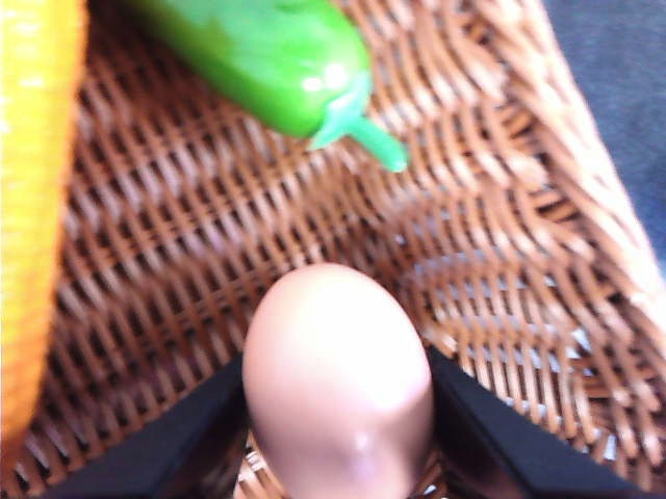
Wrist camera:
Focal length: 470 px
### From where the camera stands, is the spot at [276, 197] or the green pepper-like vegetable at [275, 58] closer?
the green pepper-like vegetable at [275, 58]

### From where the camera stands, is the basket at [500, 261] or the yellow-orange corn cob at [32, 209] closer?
the yellow-orange corn cob

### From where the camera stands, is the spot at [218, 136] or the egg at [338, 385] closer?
the egg at [338, 385]

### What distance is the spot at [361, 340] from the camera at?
9.4 cm

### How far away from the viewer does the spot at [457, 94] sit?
11.1 cm

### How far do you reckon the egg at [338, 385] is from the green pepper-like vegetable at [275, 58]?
7.0 cm

